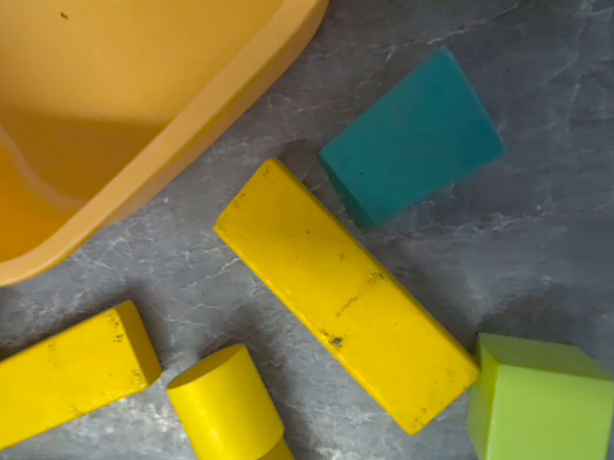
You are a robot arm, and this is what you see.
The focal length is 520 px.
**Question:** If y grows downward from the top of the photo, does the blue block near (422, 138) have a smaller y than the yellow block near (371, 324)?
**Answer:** Yes

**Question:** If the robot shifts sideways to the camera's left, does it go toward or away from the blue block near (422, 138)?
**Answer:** Away from

